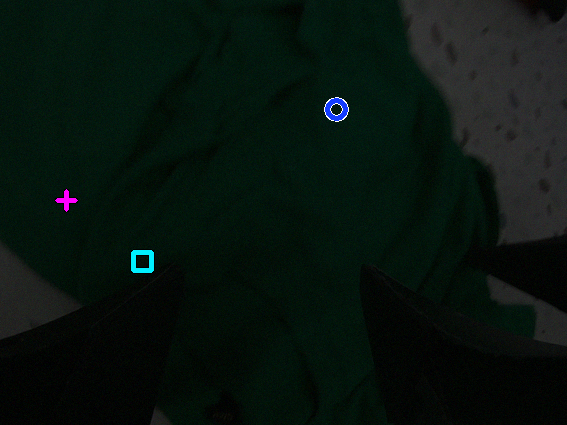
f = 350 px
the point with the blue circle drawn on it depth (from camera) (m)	0.211
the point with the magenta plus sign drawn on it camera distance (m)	0.143
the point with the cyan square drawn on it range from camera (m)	0.145
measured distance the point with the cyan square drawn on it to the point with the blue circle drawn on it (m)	0.140
